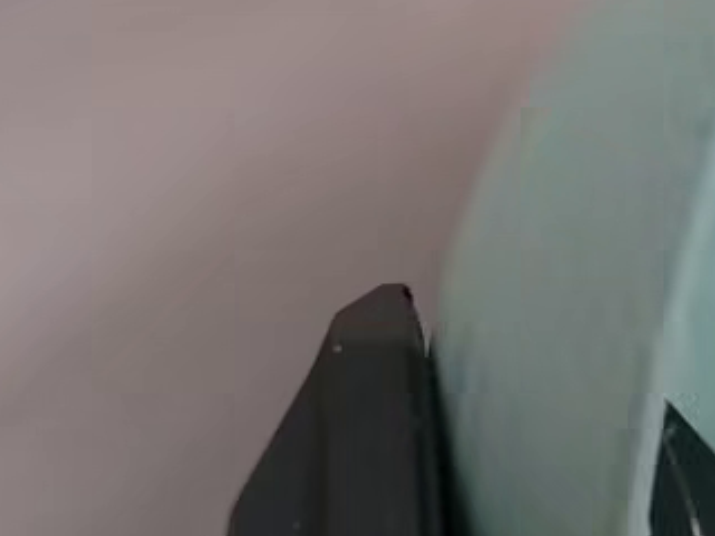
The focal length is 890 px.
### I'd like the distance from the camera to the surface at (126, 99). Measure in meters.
0.12m from the camera.

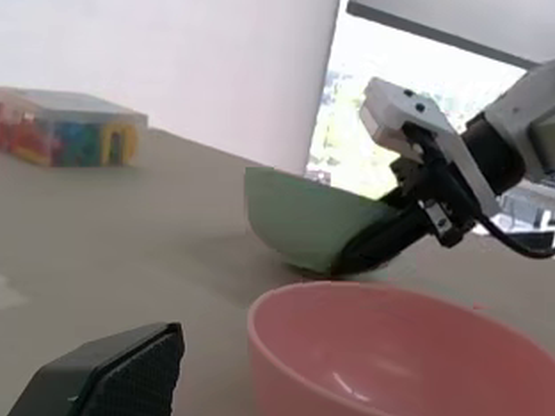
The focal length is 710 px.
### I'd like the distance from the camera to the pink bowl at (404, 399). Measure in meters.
0.32m from the camera.

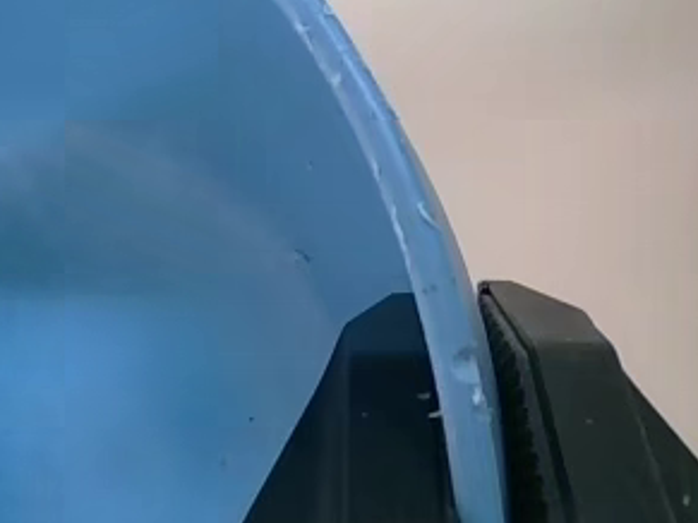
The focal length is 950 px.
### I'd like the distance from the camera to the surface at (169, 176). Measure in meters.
0.13m from the camera.

